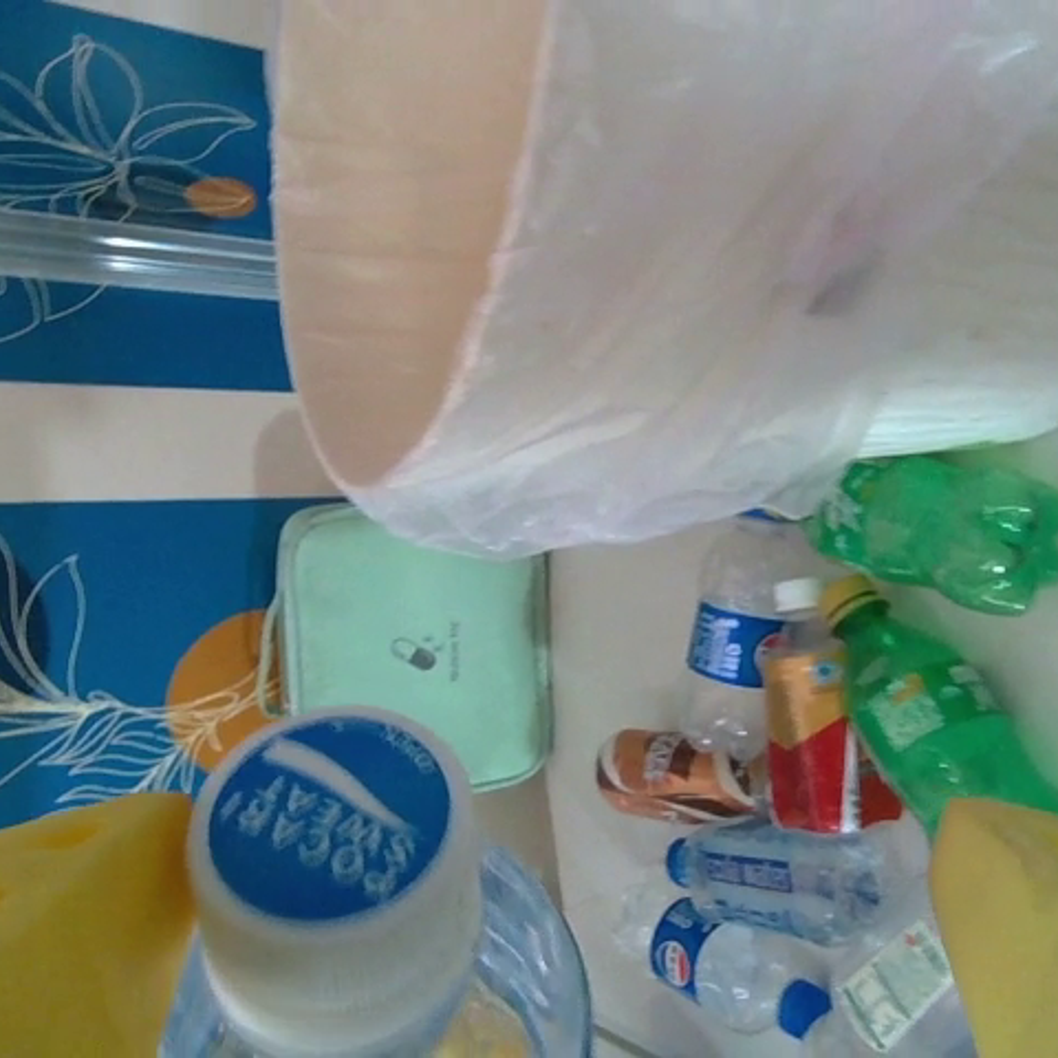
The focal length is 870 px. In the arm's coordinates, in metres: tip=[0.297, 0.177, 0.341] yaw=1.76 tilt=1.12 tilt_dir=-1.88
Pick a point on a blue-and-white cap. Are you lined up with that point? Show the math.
Blue-and-white cap: pixel (325, 849)
Spot straight below the gripper: (570, 838)
Gap right in the picture: about 0.002 m
Gap up in the picture: about 0.004 m
Picture right, in the arm's axes = (cos(yaw), sin(yaw)) = (cos(1.76), sin(1.76)) = (-0.188, 0.982)
Picture up, in the arm's axes = (-sin(yaw), cos(yaw)) = (-0.982, -0.188)
Move = gap right * picture right + gap up * picture up = 0.002 * (-0.188, 0.982) + 0.004 * (-0.982, -0.188) = (-0.004, 0.001) m
Target = tip + move = (0.297, 0.177) + (-0.004, 0.001) = (0.293, 0.178) m
Length of the move = sqrt((-0.004)^2 + 0.001^2) = 0.004 m
Lined up (within 0.02 m)? 0.004 < 0.02, so yes
